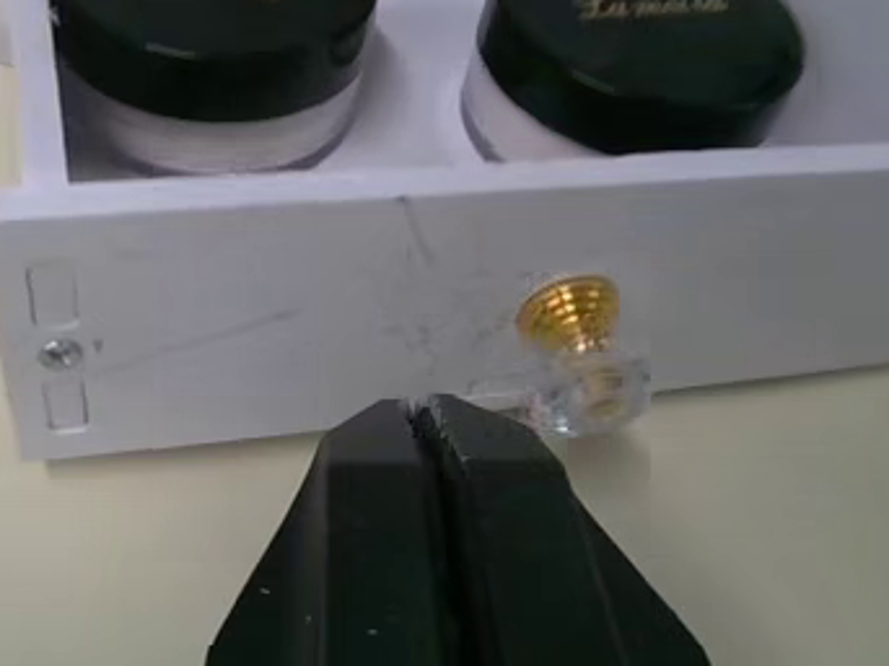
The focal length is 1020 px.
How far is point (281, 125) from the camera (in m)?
0.17
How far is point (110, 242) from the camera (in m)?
0.12
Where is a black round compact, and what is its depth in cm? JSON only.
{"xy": [625, 37], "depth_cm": 16.8}
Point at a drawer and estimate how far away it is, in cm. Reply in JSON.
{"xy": [252, 304], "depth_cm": 13.1}
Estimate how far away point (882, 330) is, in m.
0.17
